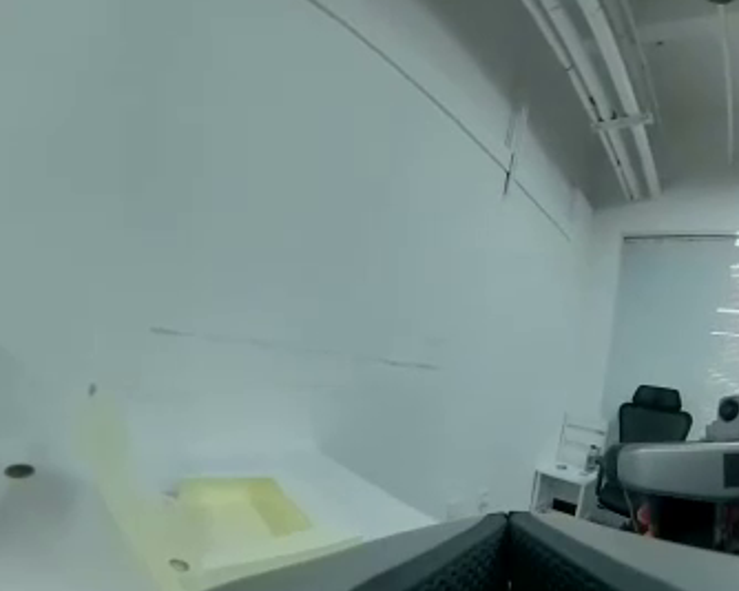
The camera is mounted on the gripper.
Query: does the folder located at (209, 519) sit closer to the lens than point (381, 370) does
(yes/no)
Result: yes
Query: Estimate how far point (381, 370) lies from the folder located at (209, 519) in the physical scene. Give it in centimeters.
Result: roughly 75.6 centimeters
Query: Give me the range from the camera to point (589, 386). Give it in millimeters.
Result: Roughly 2059 millimeters from the viewpoint.
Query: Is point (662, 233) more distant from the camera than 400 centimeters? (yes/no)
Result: no
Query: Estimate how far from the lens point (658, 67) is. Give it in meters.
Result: Roughly 1.726 meters from the viewpoint.
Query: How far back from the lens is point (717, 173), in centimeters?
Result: The depth is 162.7 centimeters.
